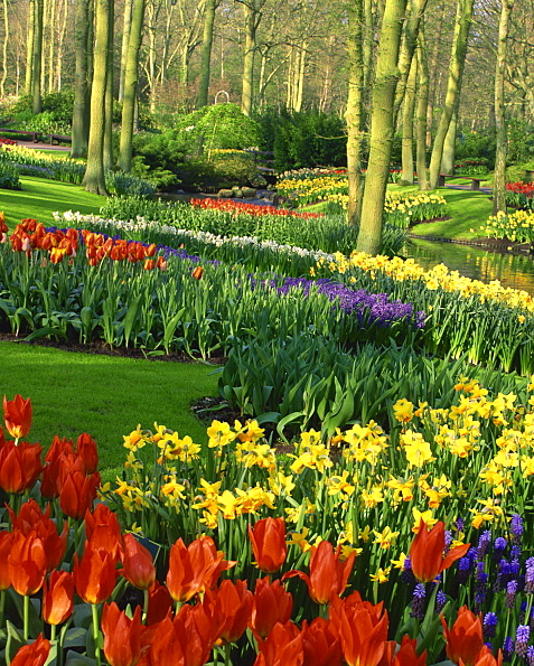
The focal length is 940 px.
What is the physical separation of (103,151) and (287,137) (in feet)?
56.7

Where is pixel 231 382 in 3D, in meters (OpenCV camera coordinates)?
(-0.23, 0.32, 6.11)

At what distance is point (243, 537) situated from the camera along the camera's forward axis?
2908 mm

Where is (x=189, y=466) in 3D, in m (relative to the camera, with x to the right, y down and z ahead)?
(-0.32, 0.55, 3.88)

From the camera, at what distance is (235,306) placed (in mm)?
7675

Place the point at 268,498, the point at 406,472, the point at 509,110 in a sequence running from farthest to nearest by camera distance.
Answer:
the point at 509,110 → the point at 406,472 → the point at 268,498

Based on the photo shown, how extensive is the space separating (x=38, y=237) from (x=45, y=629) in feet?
19.5

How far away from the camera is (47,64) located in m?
71.2

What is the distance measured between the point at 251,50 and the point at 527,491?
118 ft

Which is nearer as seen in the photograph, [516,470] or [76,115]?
[516,470]

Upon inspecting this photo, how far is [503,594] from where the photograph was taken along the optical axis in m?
2.78

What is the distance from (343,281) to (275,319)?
2.68m

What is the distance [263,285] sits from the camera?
28.0 feet

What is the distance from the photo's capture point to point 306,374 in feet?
18.7

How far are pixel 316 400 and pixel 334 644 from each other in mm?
3794

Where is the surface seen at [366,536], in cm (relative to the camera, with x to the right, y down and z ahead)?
(31, 64, 292)

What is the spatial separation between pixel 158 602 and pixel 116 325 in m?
5.62

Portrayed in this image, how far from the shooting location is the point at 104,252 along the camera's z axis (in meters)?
8.62

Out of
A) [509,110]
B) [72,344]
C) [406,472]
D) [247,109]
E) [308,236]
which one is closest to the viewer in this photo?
[406,472]

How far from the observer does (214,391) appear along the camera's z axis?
22.1ft

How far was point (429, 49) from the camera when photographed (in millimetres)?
33938

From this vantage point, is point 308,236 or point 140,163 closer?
point 308,236
